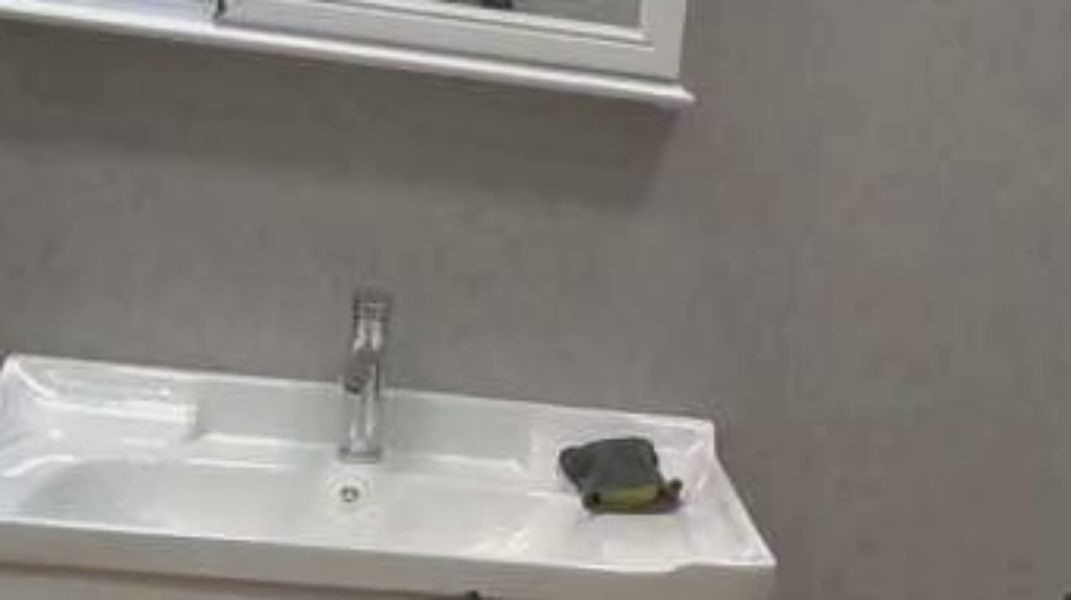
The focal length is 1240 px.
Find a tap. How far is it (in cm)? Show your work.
Location: (361, 380)
Endpoints: (361, 460), (368, 293)
Size in the image = √((368 - 361)² + (460 - 293)²) = 167 px
Real size ≈ 18.0 cm
Distance = focal length · real size / size in the image = 1240 · 18.0 / 167 = 133.7 cm
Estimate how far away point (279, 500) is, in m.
1.250
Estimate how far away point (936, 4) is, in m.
1.378
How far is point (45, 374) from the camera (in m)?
1.302
